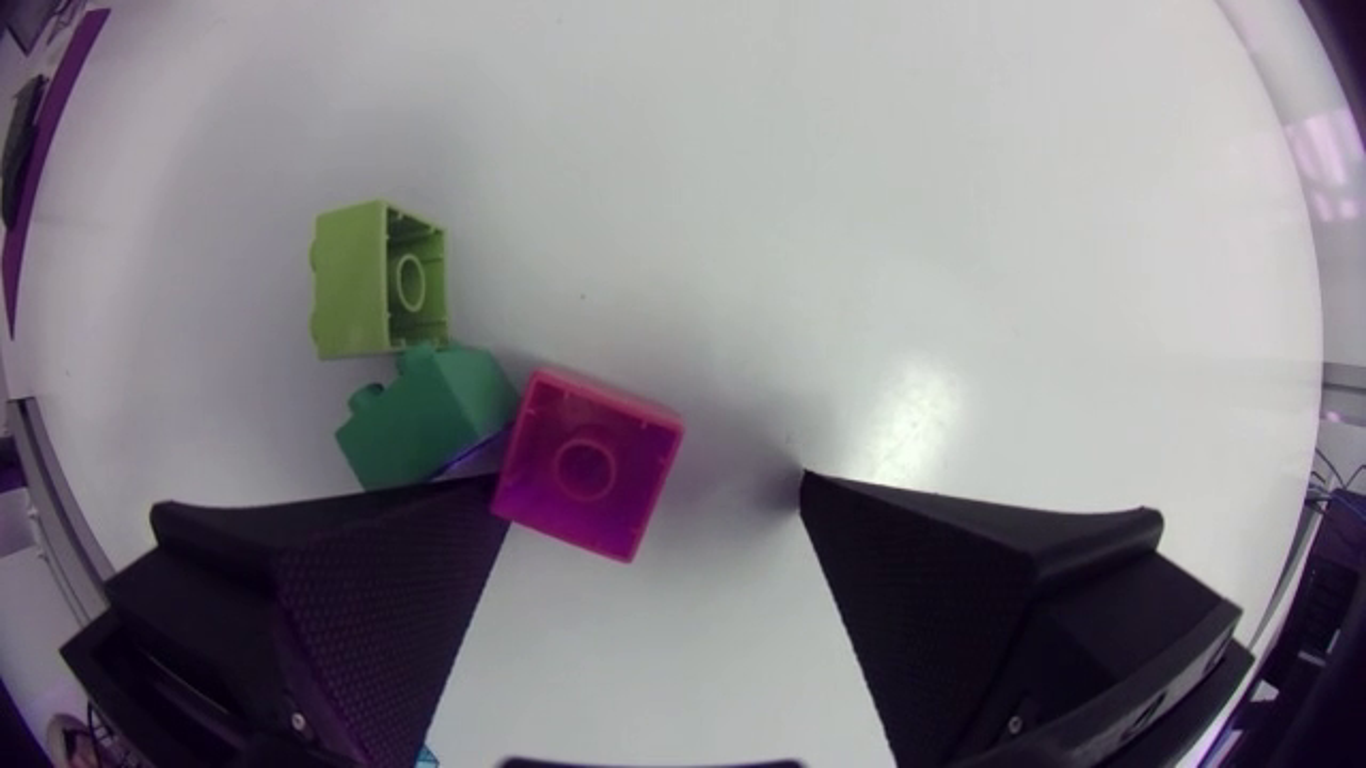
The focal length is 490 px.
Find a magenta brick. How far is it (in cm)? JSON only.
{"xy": [588, 461], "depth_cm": 9.7}
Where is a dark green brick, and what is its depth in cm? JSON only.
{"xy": [417, 417], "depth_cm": 8.3}
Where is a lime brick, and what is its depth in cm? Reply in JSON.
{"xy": [385, 278], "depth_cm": 8.3}
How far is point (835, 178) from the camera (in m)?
0.112
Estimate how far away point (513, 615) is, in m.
0.117
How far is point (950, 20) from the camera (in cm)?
10.9
